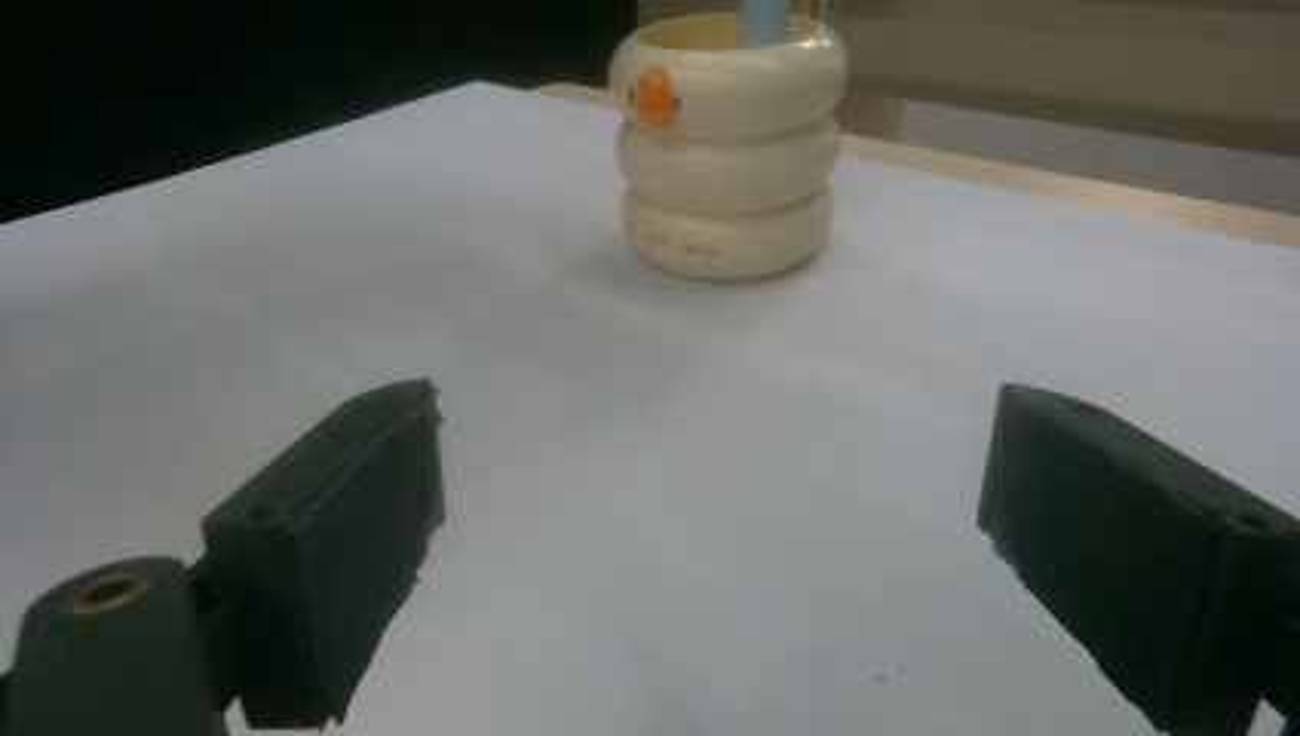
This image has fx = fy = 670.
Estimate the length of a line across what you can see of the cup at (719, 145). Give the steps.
Real span ≈ 9.6 cm
Opposite edges: (617, 145), (838, 145)
Span in pixels = 838 - 617 = 221 px
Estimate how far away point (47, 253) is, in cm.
37.2
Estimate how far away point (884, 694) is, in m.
0.16
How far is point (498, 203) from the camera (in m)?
0.40
